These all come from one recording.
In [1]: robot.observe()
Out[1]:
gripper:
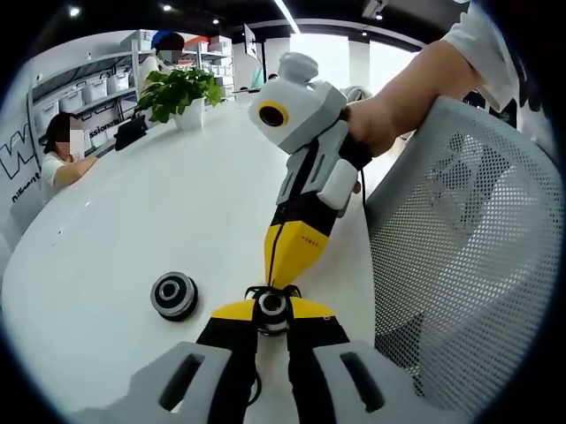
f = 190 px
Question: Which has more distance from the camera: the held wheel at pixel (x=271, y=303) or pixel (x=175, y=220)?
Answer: pixel (x=175, y=220)

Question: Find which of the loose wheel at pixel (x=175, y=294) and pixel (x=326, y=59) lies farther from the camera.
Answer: pixel (x=326, y=59)

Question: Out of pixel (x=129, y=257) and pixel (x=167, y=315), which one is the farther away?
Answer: pixel (x=129, y=257)

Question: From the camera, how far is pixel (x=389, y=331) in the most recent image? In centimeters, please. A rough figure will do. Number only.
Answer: 12

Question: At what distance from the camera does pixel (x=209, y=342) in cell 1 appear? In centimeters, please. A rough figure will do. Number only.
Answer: 6

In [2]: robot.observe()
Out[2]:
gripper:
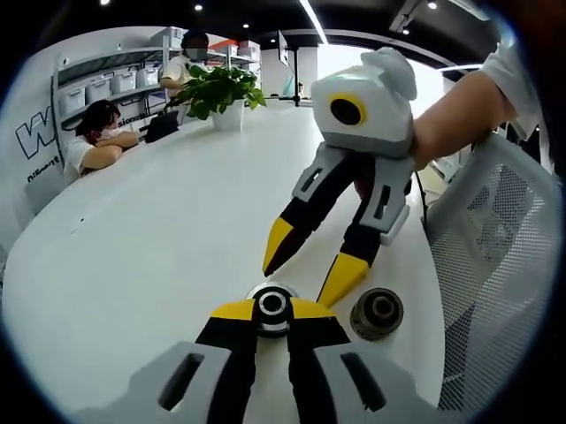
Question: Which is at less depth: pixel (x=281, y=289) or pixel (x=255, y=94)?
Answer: pixel (x=281, y=289)

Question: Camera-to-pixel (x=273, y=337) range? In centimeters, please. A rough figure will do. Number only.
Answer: 12

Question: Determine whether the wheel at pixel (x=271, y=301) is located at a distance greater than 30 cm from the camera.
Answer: No

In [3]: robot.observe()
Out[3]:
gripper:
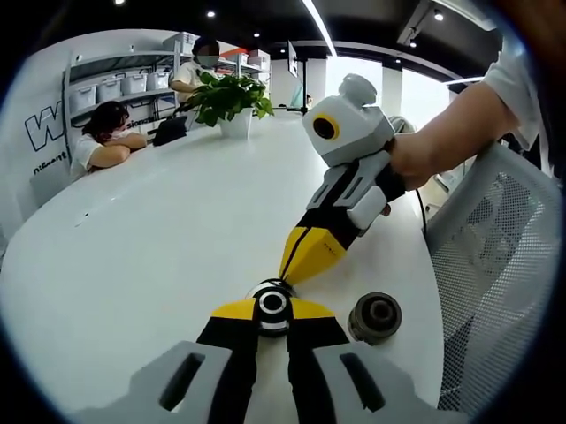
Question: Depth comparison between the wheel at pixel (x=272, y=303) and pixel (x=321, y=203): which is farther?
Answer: pixel (x=321, y=203)

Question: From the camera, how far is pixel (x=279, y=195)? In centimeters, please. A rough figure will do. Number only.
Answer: 30

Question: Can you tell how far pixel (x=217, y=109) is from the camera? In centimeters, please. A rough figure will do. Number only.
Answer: 62

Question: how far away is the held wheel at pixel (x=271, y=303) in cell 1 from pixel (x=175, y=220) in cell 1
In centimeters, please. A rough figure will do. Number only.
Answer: 17

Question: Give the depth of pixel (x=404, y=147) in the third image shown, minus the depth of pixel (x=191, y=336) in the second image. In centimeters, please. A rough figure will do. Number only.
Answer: 4

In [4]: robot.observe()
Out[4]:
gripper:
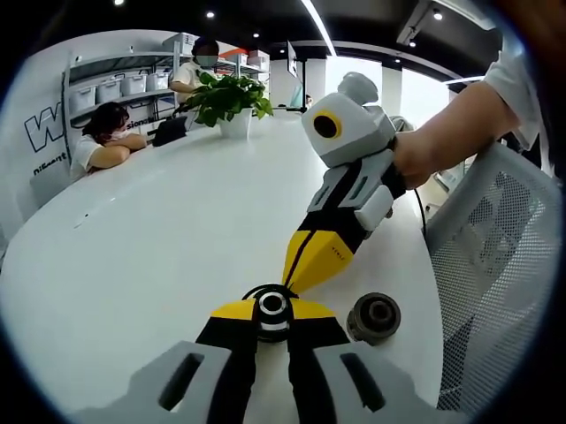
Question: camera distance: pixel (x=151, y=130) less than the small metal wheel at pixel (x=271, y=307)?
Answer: No

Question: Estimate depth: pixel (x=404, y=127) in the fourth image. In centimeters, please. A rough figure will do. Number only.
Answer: 60

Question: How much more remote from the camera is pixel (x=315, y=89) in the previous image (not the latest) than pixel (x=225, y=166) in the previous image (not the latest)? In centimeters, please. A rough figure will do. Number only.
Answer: 384

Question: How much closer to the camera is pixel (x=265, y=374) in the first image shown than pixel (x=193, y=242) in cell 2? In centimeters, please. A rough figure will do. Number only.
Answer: 10

